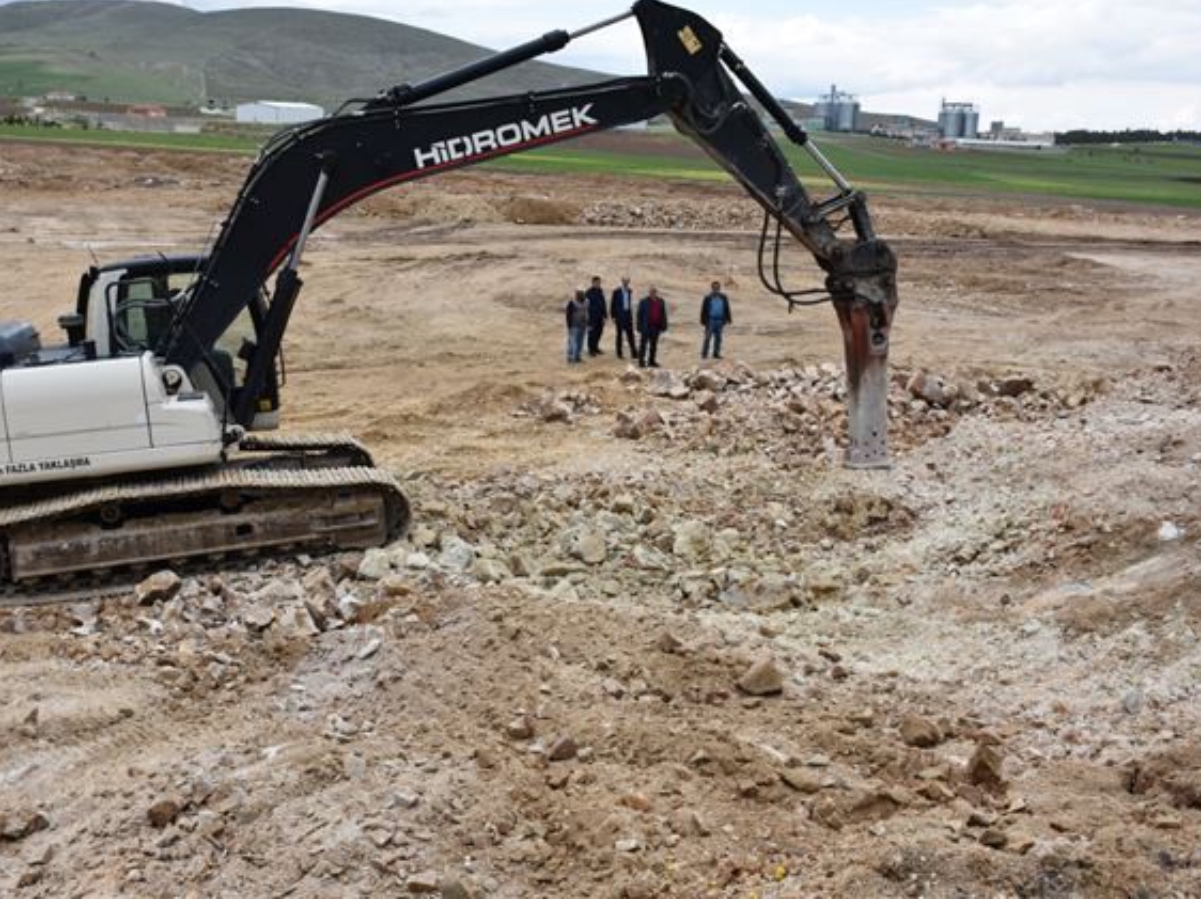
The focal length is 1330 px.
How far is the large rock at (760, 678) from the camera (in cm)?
829.7
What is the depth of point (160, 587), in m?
10.539
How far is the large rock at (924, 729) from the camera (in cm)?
766.4
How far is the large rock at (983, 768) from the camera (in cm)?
711.7
